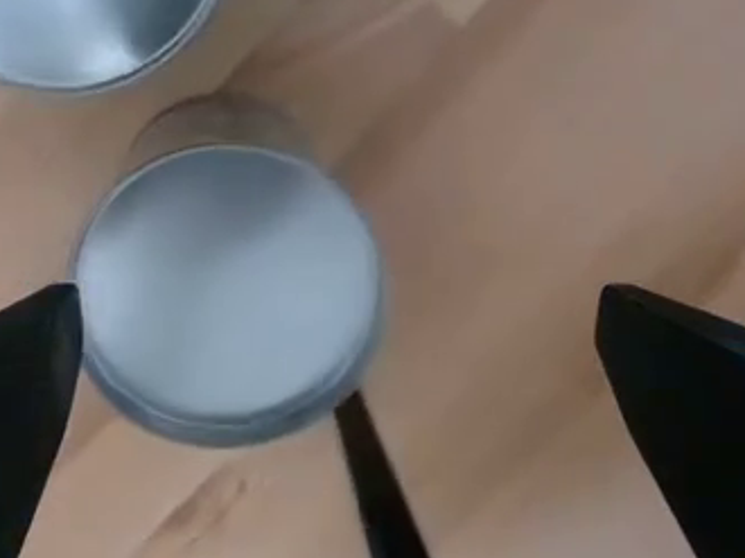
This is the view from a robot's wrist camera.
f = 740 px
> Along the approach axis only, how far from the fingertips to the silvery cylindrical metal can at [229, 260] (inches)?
About 1.5 in
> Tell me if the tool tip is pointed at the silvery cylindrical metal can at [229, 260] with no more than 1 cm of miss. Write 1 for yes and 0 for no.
0
